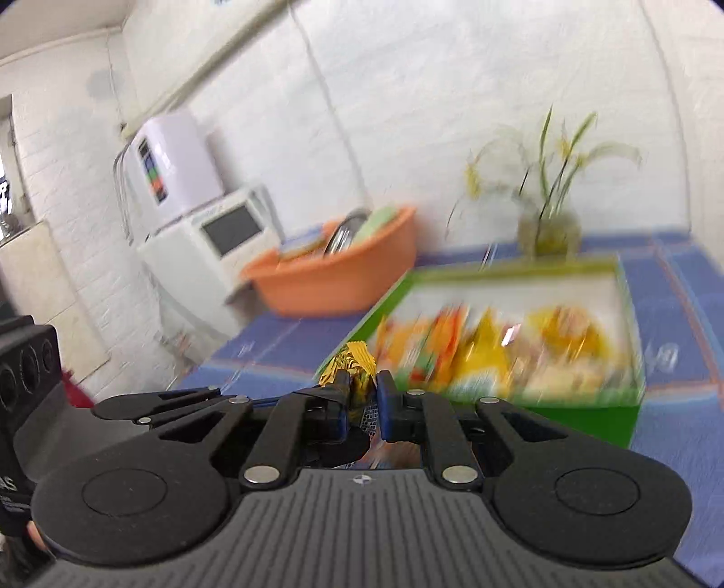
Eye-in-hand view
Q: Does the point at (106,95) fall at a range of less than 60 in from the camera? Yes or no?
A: Yes
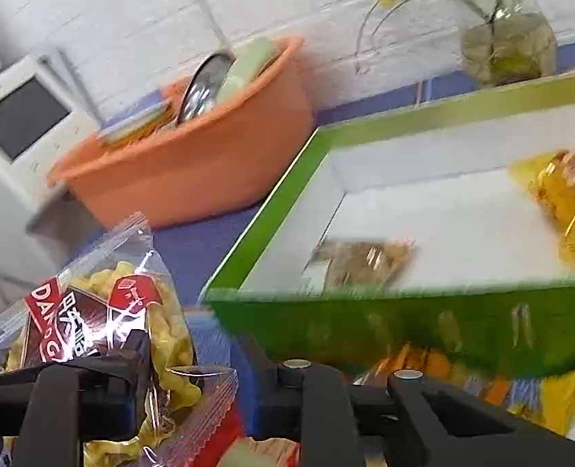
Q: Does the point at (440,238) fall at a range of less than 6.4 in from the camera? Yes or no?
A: No
